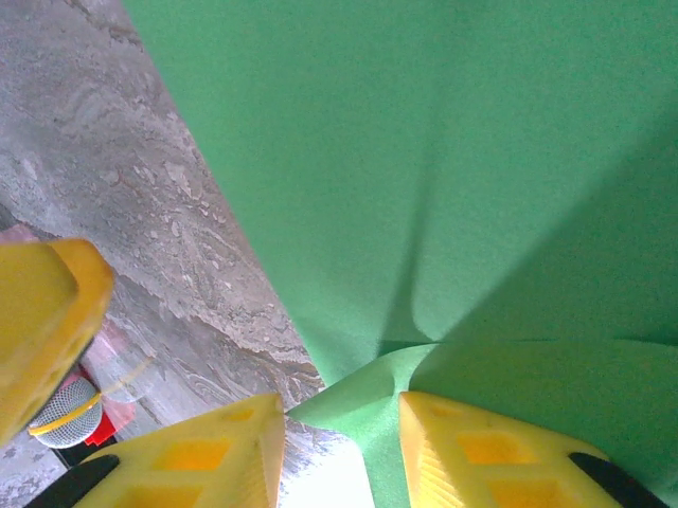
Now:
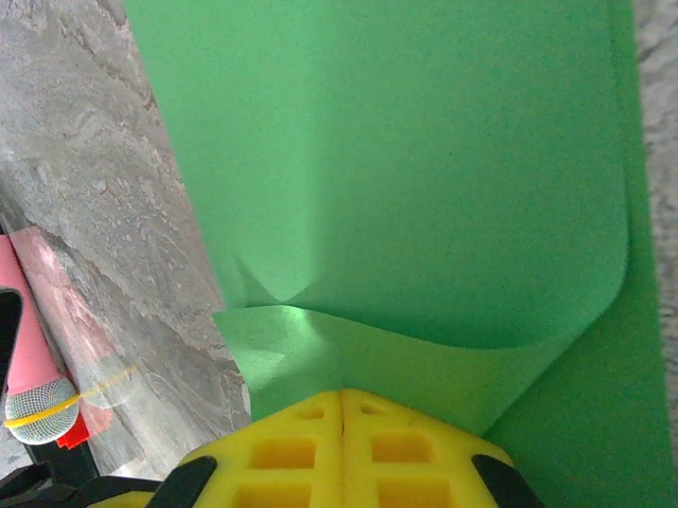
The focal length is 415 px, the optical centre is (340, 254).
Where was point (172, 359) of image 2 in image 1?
[219, 361]
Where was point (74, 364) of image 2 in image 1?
[91, 364]
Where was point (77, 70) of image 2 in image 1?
[66, 37]
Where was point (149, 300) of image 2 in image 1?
[186, 300]
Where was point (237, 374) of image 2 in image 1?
[313, 377]
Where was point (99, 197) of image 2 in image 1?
[109, 190]
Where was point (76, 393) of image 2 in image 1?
[97, 391]
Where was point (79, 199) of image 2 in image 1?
[83, 194]
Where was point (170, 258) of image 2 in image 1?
[214, 255]
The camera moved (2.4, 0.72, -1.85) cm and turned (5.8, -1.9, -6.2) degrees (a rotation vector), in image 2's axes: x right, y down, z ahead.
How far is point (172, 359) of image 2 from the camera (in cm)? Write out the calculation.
In image 1: (219, 361)
Lens distortion: small
Corrected for the turn = (219, 361) rotated by (-5.8, 1.9, 6.2) degrees = (217, 392)
Shift in x = 217 - 172 = 45 px
Pixels from centre = 217 - 340 = -123 px
Depth = (focal length * move right - pixels from centre * move ahead) / shift = (415 * 2.4 - (-123) * (-1.85)) / 45 = (996 - 227.55) / 45 = 768.45 / 45 = 17.1 cm
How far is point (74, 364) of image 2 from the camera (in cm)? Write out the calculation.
In image 1: (91, 364)
Lens distortion: small
Corrected for the turn = (91, 364) rotated by (-5.8, 1.9, 6.2) degrees = (90, 380)
Shift in x = 90 - 74 = 16 px
Pixels from centre = 90 - 340 = -250 px
Depth = (focal length * move right - pixels from centre * move ahead) / shift = (415 * 2.4 - (-250) * (-1.85)) / 16 = (996 - 462.5) / 16 = 533.5 / 16 = 33.3 cm
